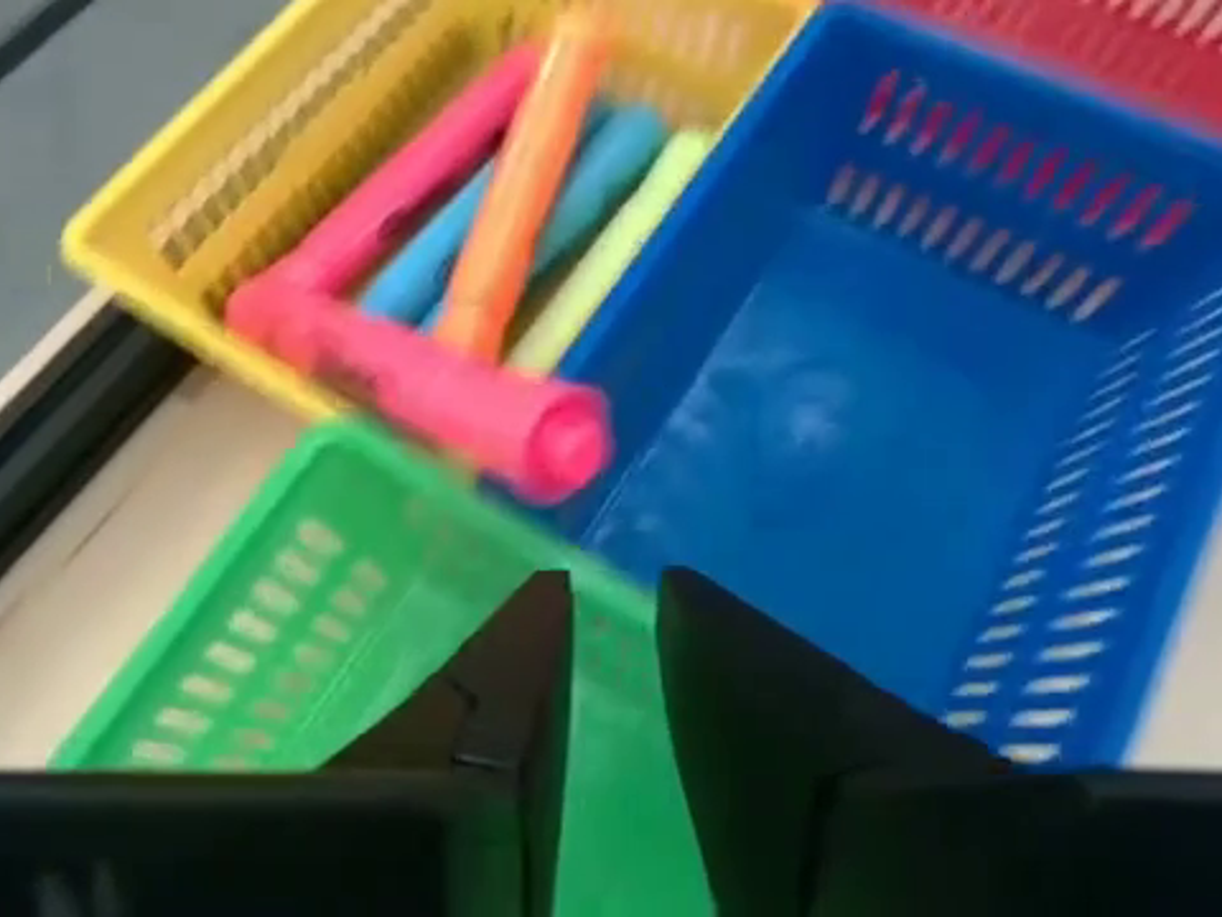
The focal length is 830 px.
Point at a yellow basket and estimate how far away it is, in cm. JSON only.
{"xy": [355, 64], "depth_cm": 21.8}
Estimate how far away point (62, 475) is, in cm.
21.1
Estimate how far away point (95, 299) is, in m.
0.23
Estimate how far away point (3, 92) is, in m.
1.45
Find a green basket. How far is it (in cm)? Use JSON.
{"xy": [367, 561], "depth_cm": 17.4}
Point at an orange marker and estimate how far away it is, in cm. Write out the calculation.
Position in the image: (492, 268)
Opposite edges: (496, 171), (555, 193)
Span in the image = √((555 - 496)² + (193 - 171)²) = 63 px
True span ≈ 1.5 cm
Depth = focal length · true span / span in the image = 830 · 1.5 / 63 = 19.8 cm
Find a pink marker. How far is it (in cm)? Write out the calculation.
Position in the image: (362, 230)
Opposite edges: (393, 157), (436, 204)
Span in the image = √((436 - 393)² + (204 - 157)²) = 64 px
True span ≈ 1.7 cm
Depth = focal length · true span / span in the image = 830 · 1.7 / 64 = 22.0 cm
